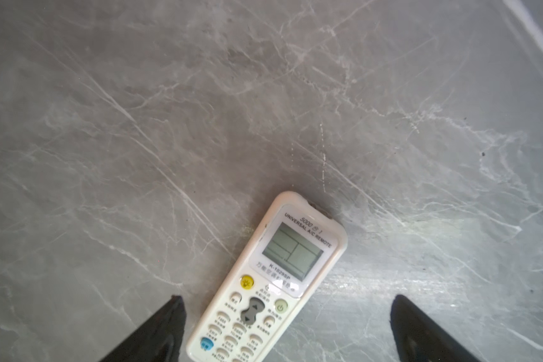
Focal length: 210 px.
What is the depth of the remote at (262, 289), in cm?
12.8
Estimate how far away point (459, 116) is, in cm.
12.4
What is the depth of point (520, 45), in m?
0.12
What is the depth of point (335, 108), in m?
0.13
